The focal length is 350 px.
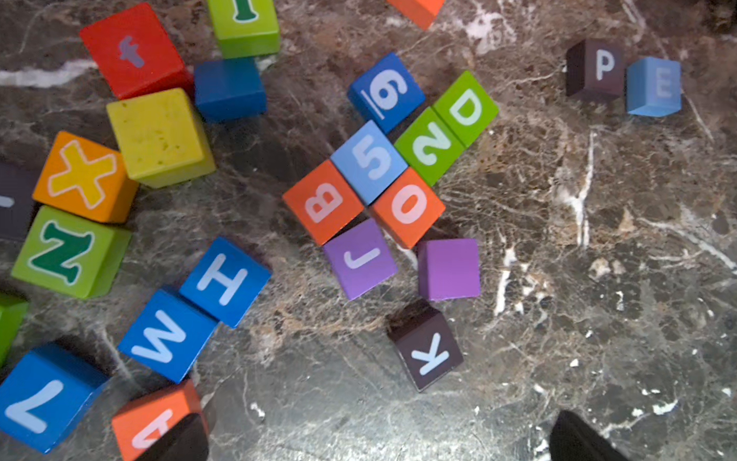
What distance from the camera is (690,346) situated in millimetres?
241

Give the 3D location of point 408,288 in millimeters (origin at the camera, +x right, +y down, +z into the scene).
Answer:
(23, 30, 198)

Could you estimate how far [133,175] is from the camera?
0.144 m

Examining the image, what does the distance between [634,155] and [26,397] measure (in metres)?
0.351

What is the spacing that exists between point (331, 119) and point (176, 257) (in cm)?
10.2

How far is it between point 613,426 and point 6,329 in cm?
33.0

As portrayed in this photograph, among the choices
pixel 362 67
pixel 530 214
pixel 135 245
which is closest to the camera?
pixel 135 245

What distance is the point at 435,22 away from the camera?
20.7 cm

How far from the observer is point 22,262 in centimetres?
14.3

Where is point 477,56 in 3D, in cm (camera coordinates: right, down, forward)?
(6.6, -9.9, 21.3)

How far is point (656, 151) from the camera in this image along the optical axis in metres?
0.240

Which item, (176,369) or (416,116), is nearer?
(176,369)

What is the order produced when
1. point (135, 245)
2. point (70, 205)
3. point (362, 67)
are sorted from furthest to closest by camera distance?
1. point (362, 67)
2. point (135, 245)
3. point (70, 205)

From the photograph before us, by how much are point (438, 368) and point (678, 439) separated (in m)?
0.195

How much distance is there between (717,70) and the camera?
0.255m

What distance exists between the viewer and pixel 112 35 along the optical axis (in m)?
0.144

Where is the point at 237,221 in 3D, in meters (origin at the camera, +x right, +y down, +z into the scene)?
(-0.066, -0.004, 0.180)

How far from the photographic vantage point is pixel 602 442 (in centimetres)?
7.8

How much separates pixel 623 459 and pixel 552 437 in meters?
0.022

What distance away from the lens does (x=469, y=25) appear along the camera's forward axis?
0.696ft

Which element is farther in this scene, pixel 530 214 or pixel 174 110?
pixel 530 214

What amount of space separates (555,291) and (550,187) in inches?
2.41

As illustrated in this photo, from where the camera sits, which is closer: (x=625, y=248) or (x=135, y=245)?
(x=135, y=245)
